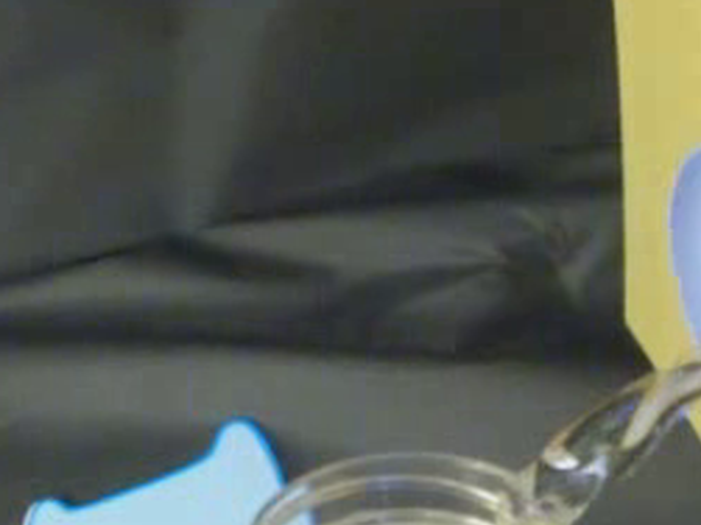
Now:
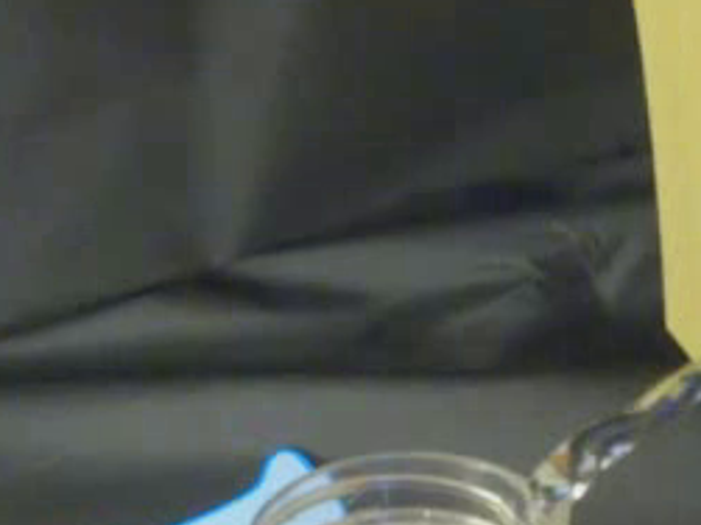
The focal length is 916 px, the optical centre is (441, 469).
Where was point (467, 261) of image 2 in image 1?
[434, 243]
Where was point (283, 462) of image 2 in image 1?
[237, 433]
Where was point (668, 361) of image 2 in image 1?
[629, 362]
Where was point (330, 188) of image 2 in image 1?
[302, 162]
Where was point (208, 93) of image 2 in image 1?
[188, 62]
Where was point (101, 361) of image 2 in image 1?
[64, 324]
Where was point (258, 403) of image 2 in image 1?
[216, 373]
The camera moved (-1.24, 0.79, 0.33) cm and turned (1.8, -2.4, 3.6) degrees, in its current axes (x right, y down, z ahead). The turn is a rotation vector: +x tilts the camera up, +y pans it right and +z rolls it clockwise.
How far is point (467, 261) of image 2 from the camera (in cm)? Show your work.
Same point in image 1: (434, 243)
Lens distortion: too large to triangulate
Estimated depth ≈ 92.5 cm
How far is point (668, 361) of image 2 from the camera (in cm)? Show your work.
Same point in image 1: (629, 362)
Lens distortion: too large to triangulate
Estimated depth ≈ 77.8 cm
